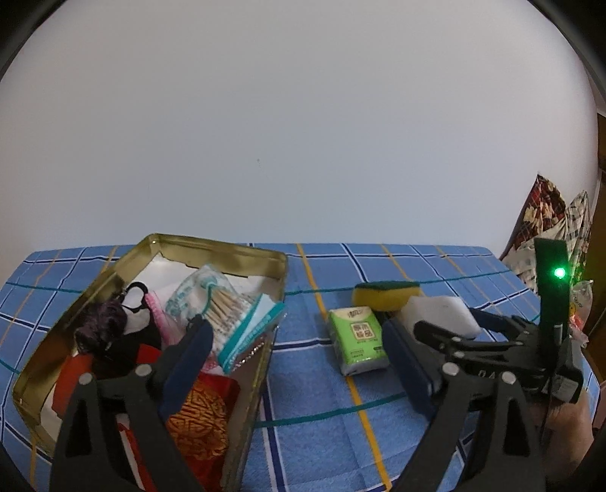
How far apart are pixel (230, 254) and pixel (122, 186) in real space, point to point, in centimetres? I get 21.7 cm.
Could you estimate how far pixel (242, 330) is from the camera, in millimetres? It's 146 mm away.
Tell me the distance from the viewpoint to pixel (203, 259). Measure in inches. Roughly 11.3 in from the viewpoint.
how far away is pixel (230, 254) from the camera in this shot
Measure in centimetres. 27.9 cm.
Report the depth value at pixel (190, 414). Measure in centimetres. I'd estimate 10.8 cm.
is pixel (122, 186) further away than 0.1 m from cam Yes
